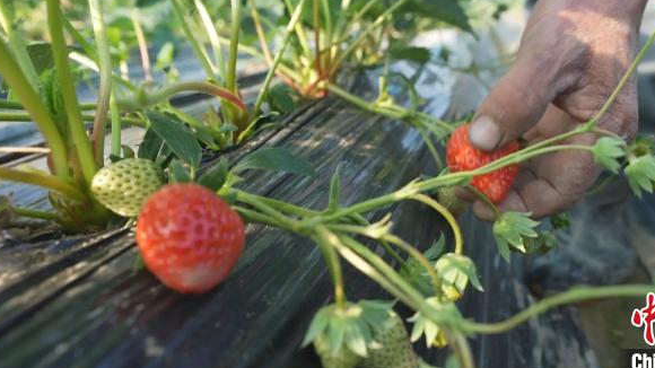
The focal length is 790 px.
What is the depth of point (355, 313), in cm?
23.1
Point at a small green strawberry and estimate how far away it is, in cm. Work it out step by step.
Position in the image: (127, 185)
Edge pixels: (95, 196), (160, 173)
Apparent span = sqrt((160 - 95)^2 + (196 - 173)^2) = 69 px
Actual span ≈ 2.4 cm
Depth = focal length * actual span / apparent span = 790 * 2.4 / 69 = 27.5 cm
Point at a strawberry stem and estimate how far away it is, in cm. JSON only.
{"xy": [101, 58], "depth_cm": 31.1}
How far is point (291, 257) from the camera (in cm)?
28.3
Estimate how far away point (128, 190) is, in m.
0.270
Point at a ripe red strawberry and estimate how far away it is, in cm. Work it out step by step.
Position in the image: (189, 237)
Edge pixels: (157, 191), (220, 282)
Apparent span = sqrt((220 - 157)^2 + (282 - 191)^2) = 111 px
Actual span ≈ 3.3 cm
Depth = focal length * actual span / apparent span = 790 * 3.3 / 111 = 23.5 cm
